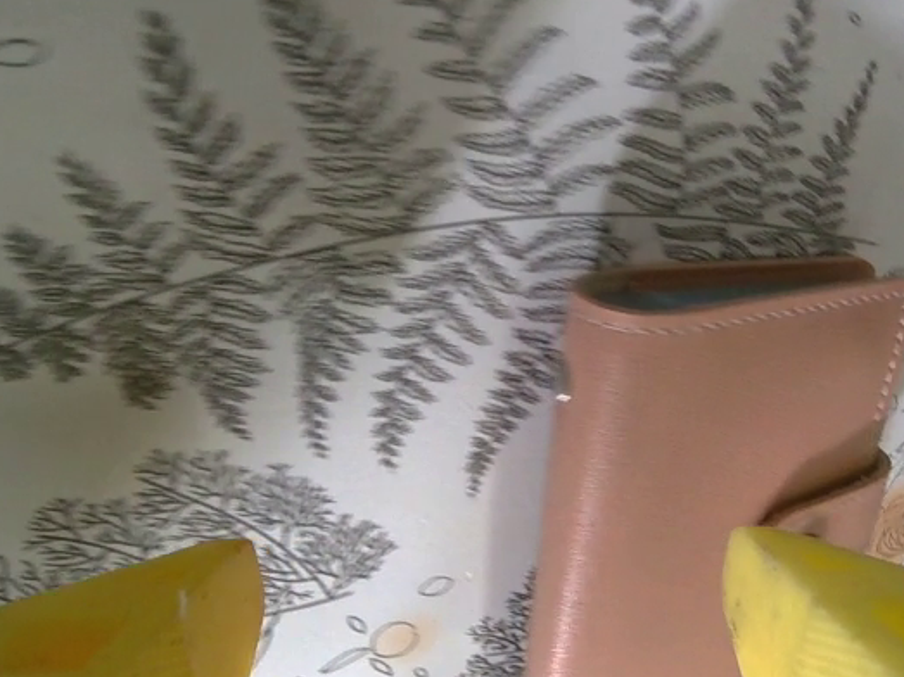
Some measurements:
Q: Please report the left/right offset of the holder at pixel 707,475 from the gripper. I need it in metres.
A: Right 0.038 metres.
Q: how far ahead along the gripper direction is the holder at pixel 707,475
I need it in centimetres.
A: About 2.4 centimetres.
